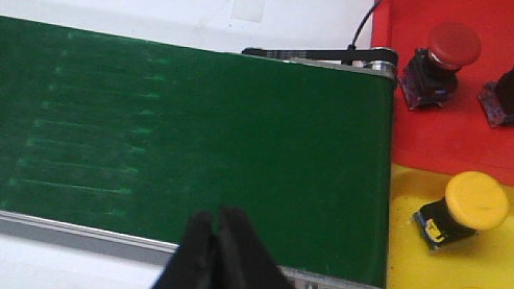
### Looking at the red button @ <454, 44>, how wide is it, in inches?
1.4 inches

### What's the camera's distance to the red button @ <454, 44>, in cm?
37.2 centimetres

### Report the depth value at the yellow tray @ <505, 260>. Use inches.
14.7 inches

